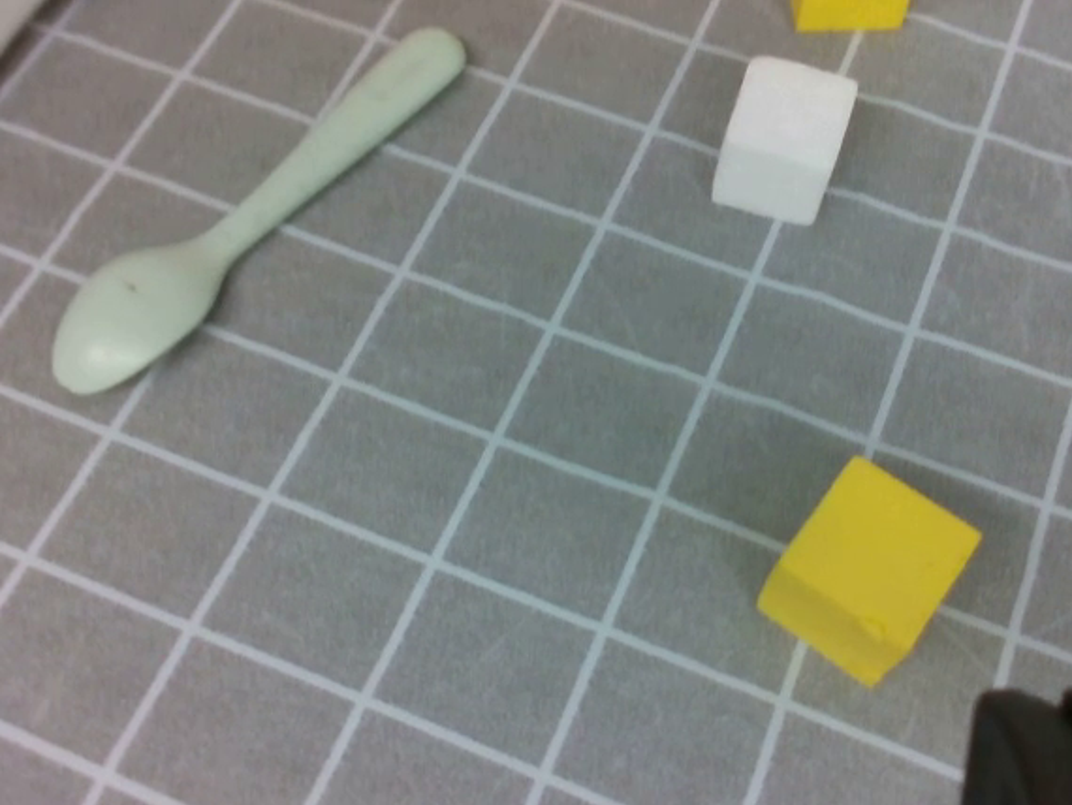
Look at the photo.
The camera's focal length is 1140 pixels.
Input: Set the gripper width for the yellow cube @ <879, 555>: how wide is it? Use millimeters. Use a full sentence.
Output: In reality, the yellow cube @ <879, 555> is 34 millimeters wide.
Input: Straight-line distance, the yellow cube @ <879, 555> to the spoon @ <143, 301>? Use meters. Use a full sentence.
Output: The yellow cube @ <879, 555> and the spoon @ <143, 301> sit about 0.202 meters from each other.
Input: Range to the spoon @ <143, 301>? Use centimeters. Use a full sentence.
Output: From where the picture was taken, the spoon @ <143, 301> is about 30.7 centimeters away.
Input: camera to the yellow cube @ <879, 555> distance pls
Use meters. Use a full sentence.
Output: The z-distance from the camera to the yellow cube @ <879, 555> is 0.262 meters.
